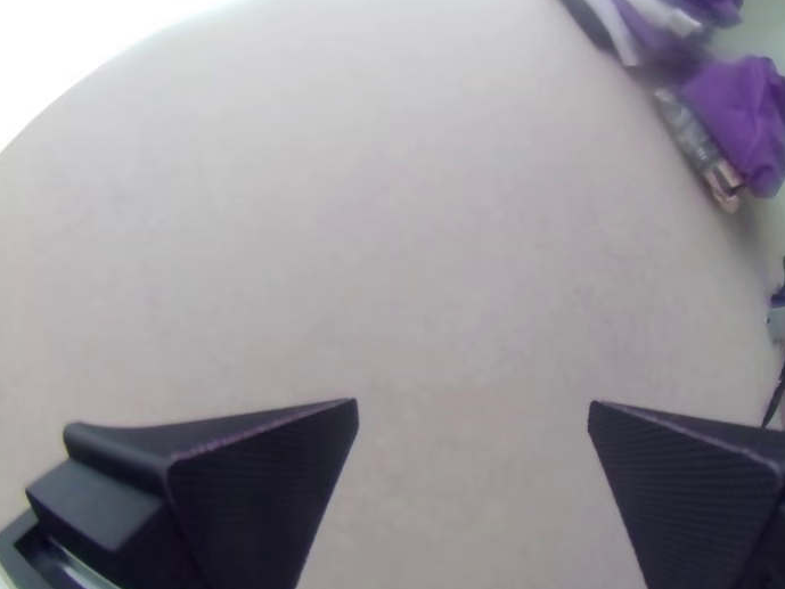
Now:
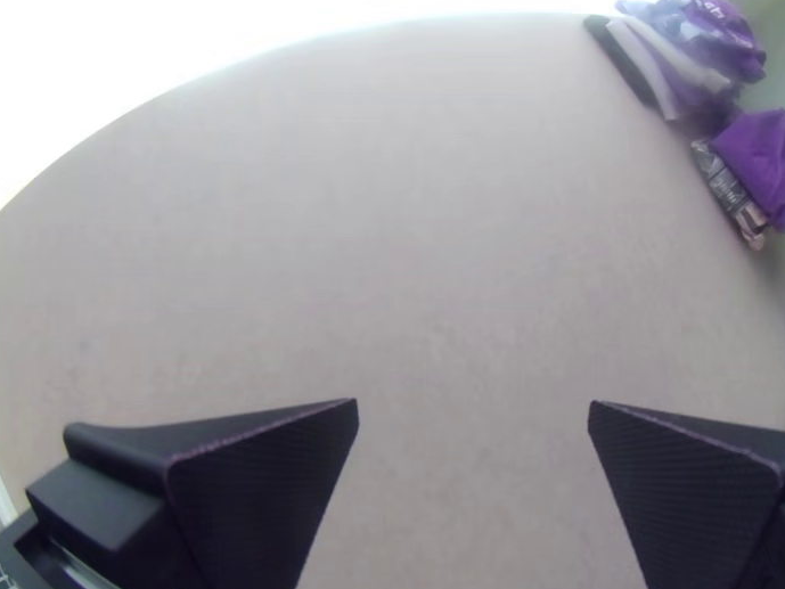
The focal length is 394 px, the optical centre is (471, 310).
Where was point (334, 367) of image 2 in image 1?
[224, 399]
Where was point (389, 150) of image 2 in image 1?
[275, 131]
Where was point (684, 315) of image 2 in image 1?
[644, 293]
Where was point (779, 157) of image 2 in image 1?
[758, 112]
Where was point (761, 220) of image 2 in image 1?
[735, 181]
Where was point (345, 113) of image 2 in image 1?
[229, 93]
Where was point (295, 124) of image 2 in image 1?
[174, 117]
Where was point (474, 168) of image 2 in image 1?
[379, 139]
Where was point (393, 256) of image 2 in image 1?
[279, 262]
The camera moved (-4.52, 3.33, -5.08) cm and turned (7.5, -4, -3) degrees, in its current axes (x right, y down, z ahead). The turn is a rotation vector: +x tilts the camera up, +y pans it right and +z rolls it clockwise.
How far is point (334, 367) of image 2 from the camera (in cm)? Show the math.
In image 1: (224, 399)
Lens distortion: too large to triangulate
Estimated depth ≈ 24.8 cm
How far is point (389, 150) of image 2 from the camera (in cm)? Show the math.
In image 1: (275, 131)
Lens distortion: too large to triangulate
Estimated depth ≈ 30.2 cm
